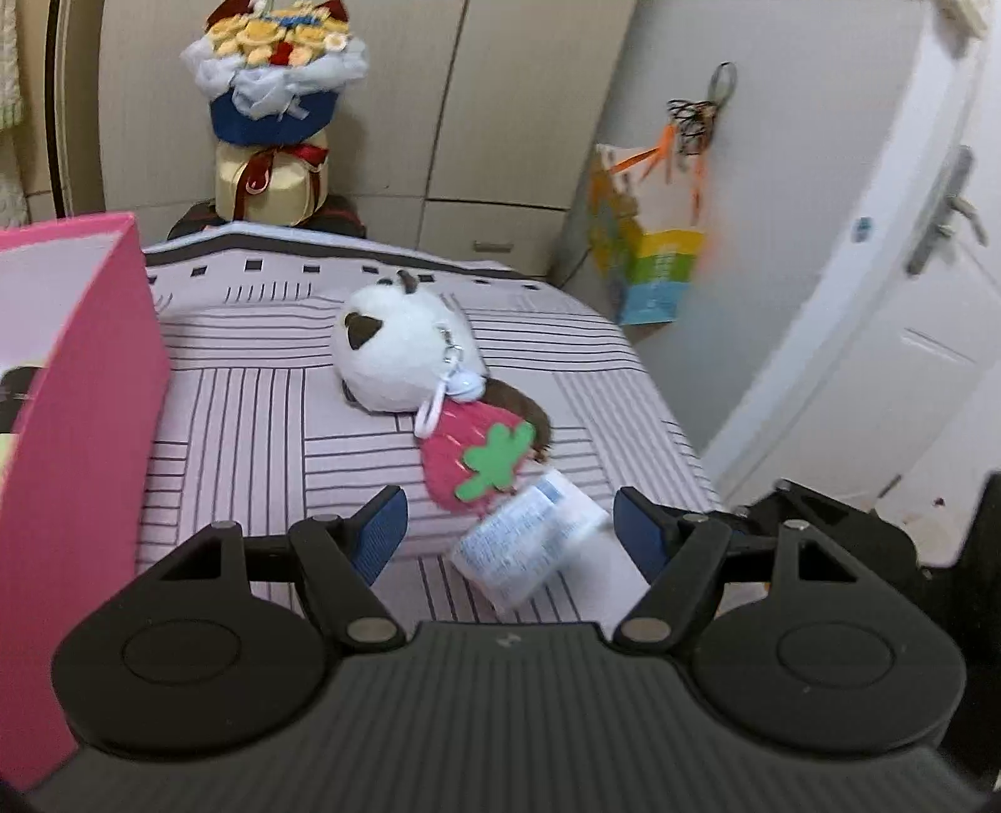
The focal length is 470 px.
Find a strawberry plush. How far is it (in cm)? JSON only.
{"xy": [477, 447], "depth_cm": 23.3}
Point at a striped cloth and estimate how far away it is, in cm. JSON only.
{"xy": [262, 441], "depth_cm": 23.7}
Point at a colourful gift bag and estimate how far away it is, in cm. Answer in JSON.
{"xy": [644, 207], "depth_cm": 58.4}
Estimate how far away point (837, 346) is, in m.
0.543
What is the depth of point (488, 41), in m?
0.701
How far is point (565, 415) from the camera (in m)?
0.319
